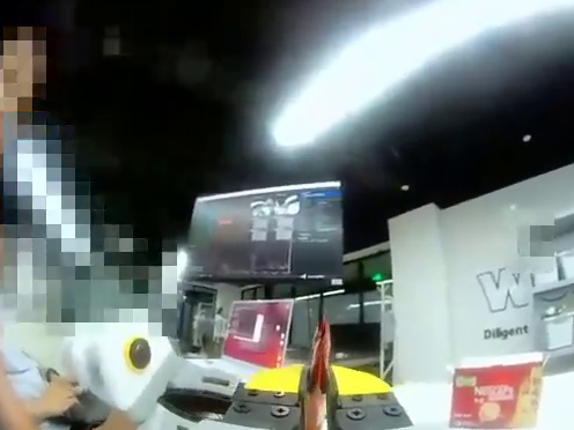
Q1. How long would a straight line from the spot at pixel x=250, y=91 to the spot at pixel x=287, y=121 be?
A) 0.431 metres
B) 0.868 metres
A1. A)

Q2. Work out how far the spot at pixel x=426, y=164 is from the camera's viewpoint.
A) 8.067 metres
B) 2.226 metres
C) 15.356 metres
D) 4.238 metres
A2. B)

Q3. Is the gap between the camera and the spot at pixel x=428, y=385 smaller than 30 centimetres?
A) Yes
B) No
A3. B)

